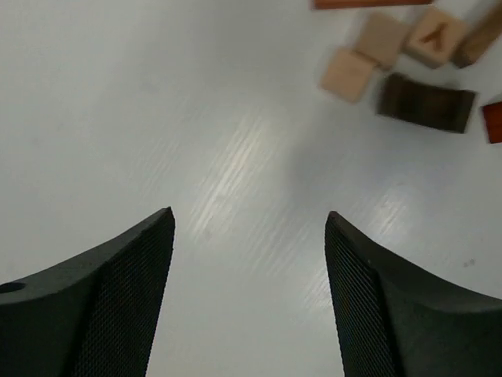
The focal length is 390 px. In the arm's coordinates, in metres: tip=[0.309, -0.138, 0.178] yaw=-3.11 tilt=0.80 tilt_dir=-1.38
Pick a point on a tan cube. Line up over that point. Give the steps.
Tan cube: at (438, 34)
Spot straight below the gripper: (290, 175)
Error right in the image ≈ 0.101 m
Error up in the image ≈ 0.101 m
Image right, in the arm's axes = (cos(yaw), sin(yaw)) = (cos(-3.11), sin(-3.11)) = (-1.000, -0.032)
Image up, in the arm's axes = (-sin(yaw), cos(yaw)) = (0.032, -1.000)
Move = error right * image right + error up * image up = 0.101 * (-1.000, -0.032) + 0.101 * (0.032, -1.000) = (-0.098, -0.104) m
Target = tip + move = (0.309, -0.138) + (-0.098, -0.104) = (0.211, -0.242) m
Length of the move = sqrt((-0.098)^2 + (-0.104)^2) = 0.143 m
Already lined up (within 0.02 m)? 0.143 >= 0.02, so no
